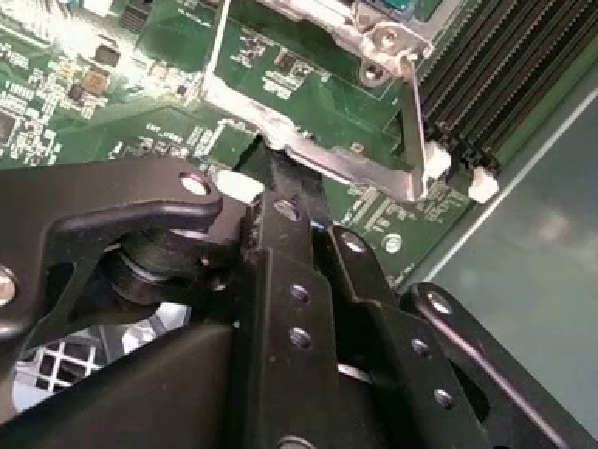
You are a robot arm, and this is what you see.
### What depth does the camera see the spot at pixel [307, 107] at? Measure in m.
~0.203 m.

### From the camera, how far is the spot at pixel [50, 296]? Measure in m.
~0.092 m.

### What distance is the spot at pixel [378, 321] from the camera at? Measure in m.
~0.100 m.

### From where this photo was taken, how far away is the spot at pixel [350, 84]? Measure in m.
~0.201 m.

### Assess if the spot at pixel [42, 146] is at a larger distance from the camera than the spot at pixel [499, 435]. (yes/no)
Yes.

